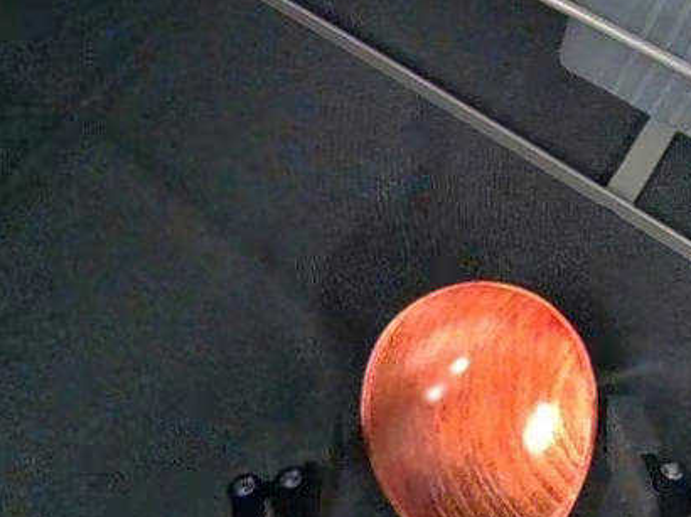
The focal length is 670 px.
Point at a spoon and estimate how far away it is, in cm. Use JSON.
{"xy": [481, 394], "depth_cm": 17.9}
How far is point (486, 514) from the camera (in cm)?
16.8
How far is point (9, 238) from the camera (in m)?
0.211
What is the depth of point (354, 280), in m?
0.205
